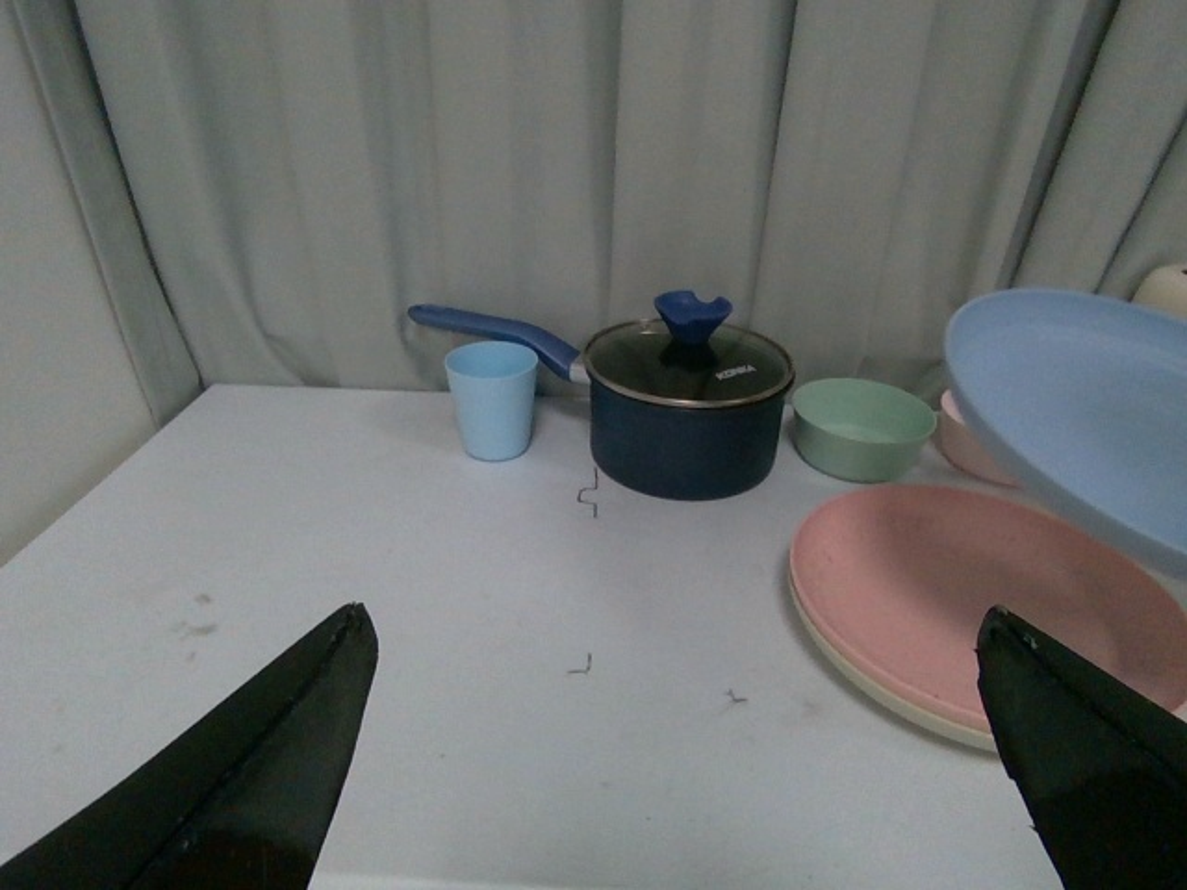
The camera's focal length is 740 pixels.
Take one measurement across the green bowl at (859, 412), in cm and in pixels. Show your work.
Real span ≈ 11.6 cm
Opposite edges: (792, 430), (933, 430)
Span in the image = 933 − 792 = 141 px
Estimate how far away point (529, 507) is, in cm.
57.9
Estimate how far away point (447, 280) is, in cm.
65.7
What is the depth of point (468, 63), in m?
0.548
